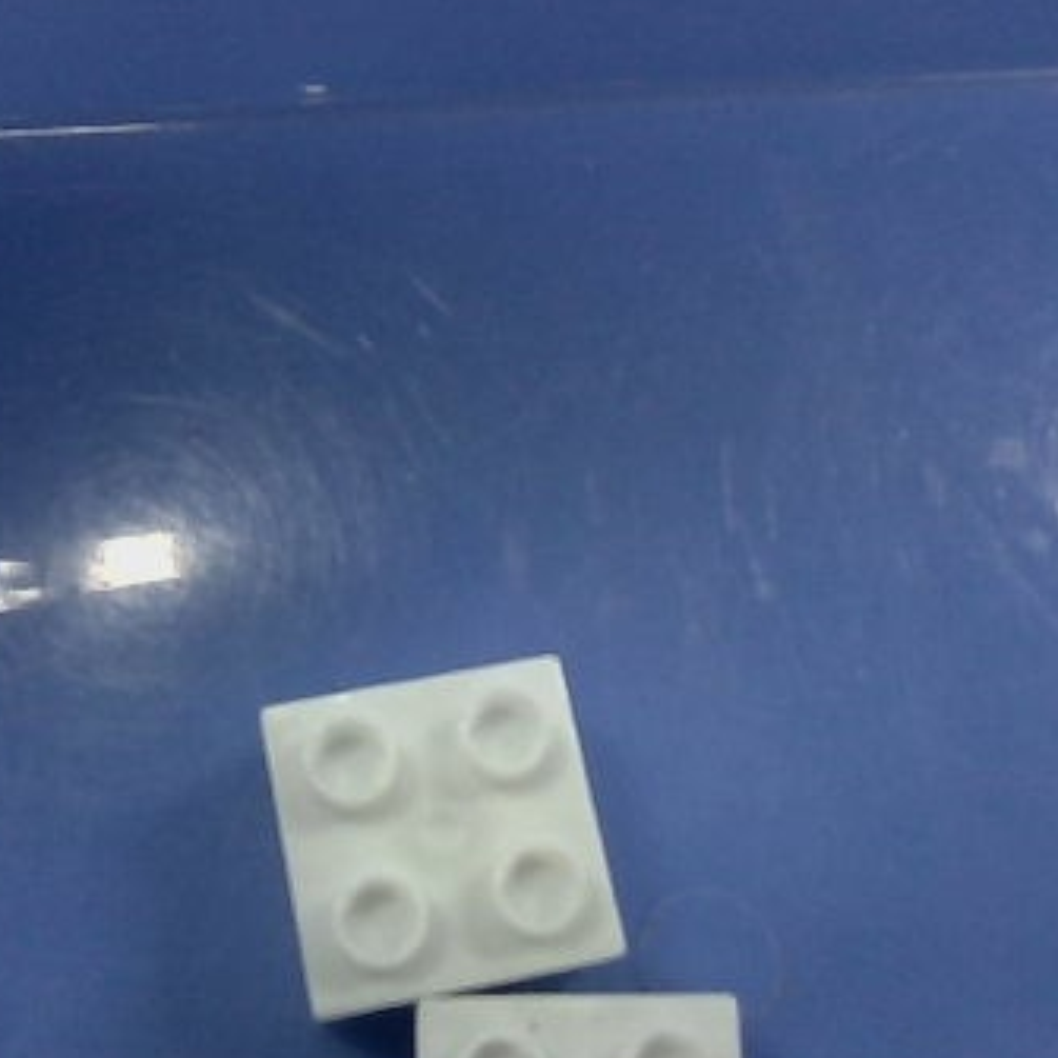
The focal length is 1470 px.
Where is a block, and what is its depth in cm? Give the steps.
Position in the image: (434, 800)
Opposite edges: (285, 865), (592, 804)
Size in the image = √((592 - 285)² + (865 - 804)²) = 313 px
Actual size ≈ 3.2 cm
Distance from the camera = focal length · actual size / size in the image = 1470 · 3.2 / 313 = 15.0 cm
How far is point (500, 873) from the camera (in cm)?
14.5
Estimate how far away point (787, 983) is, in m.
0.166
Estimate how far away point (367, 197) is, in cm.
19.1
